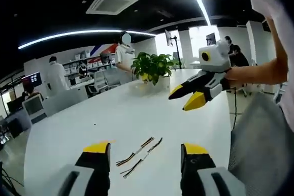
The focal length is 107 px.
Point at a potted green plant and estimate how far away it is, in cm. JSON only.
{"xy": [153, 67], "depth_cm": 79.1}
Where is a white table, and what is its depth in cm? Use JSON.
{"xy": [137, 110], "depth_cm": 60.2}
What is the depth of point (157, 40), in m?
5.760
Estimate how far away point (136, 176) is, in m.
0.220
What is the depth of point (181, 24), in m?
4.695
